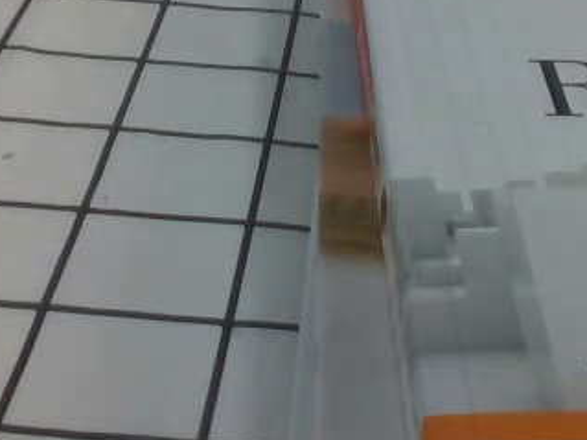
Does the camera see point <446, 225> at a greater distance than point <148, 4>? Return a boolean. False
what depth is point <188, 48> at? ~402mm.
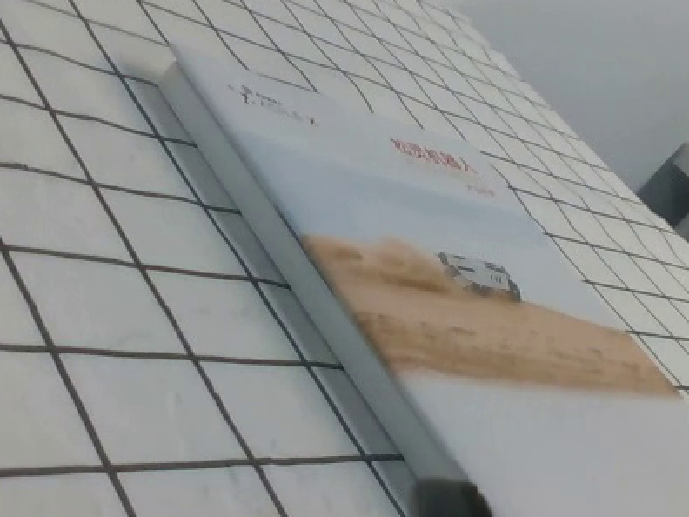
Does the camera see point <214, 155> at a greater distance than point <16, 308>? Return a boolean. True
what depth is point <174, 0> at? ~536mm.
